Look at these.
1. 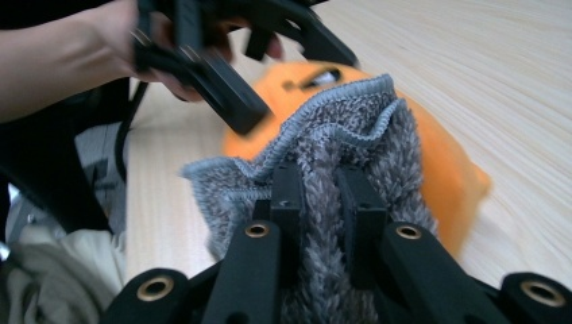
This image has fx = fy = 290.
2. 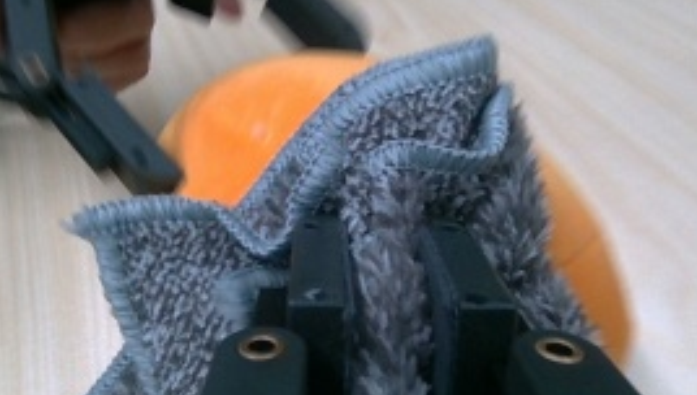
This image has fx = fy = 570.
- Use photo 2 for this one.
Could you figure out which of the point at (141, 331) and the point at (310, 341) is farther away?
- the point at (141, 331)
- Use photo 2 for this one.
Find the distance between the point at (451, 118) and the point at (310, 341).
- approximately 45 mm
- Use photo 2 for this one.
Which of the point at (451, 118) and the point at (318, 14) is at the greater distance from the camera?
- the point at (318, 14)
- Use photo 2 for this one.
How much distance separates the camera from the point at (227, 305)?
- approximately 90 mm
